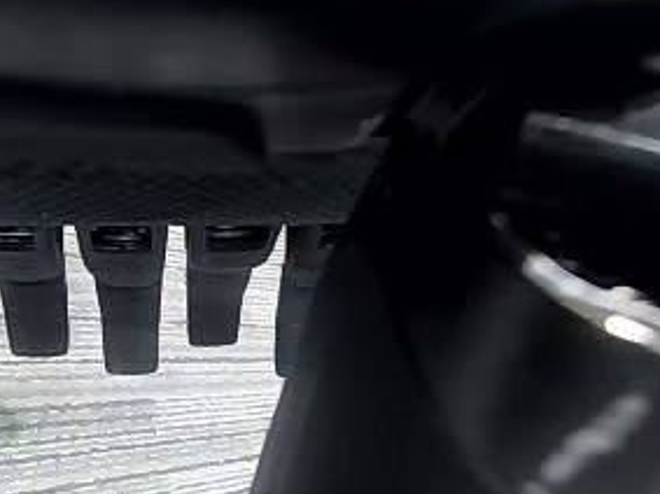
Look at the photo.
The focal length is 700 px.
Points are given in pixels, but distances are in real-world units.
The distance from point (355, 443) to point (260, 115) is three centimetres.
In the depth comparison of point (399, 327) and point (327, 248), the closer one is point (399, 327).
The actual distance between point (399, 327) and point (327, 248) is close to four centimetres.
